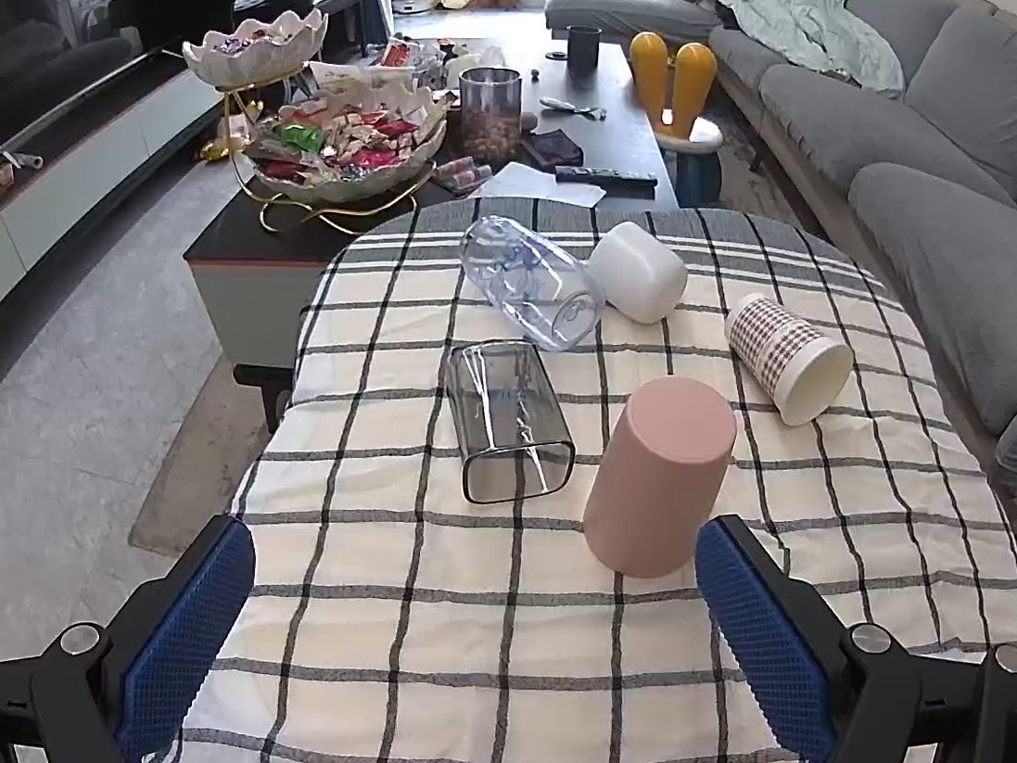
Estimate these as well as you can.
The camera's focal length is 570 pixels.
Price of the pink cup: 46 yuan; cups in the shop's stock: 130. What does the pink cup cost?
The pink cup costs 46 yuan.
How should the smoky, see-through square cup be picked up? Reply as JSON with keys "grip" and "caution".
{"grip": "close gently on its two opposite flat sides", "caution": "it may be slippery or breakable, so avoid squeezing hard"}
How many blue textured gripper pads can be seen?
Two
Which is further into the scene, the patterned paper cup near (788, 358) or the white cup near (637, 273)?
white cup
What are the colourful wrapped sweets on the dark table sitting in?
A tiered, gold-framed dish
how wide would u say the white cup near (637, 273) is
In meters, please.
0.083
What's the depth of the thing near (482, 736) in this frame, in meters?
0.247
